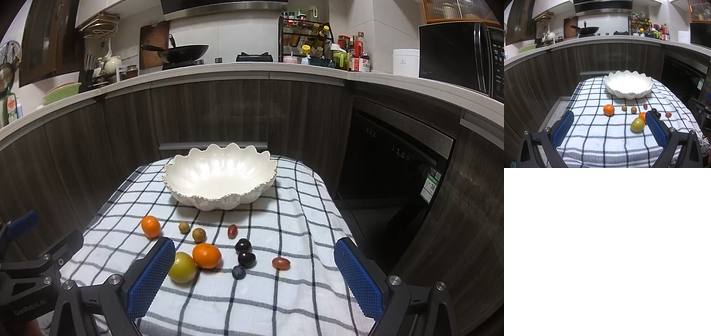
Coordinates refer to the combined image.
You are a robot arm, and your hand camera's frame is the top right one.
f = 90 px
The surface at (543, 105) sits 0.74 m from the camera.
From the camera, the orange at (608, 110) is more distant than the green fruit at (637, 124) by 0.08 m.
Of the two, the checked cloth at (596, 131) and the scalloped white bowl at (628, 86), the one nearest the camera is the checked cloth.
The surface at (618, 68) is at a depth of 0.93 m.
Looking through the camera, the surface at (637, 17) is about 0.88 m away.
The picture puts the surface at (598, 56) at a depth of 0.87 m.
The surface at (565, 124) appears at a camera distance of 0.08 m.
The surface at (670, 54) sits 0.68 m from the camera.
